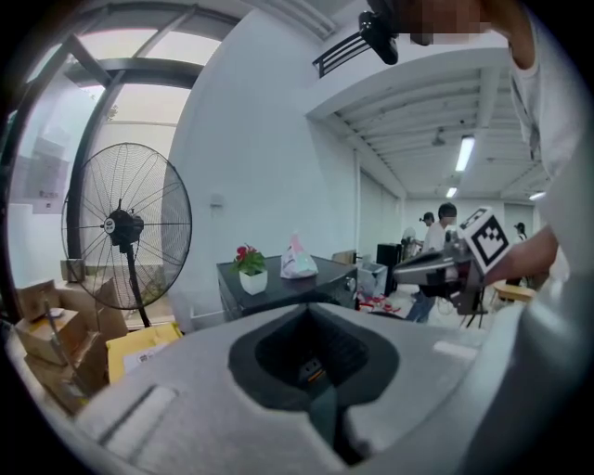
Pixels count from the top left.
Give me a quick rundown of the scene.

It's a fisheye view of a bright white-walled room, with a big black fan and cardboard boxes on the left by tall windows. In the middle, a dark cabinet holds a red-flowered plant in a white pot and a pink and white bag-like item. On the right, someone close by has a device with a black-and-white marker cube at their arm, and other people are in the background.

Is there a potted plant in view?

Yes, in a white pot.

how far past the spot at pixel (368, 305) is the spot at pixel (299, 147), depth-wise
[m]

0.403 meters.

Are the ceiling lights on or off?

The ceiling lights in the back of the room are on.

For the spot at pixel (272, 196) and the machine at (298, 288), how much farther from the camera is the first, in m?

0.687 meters.

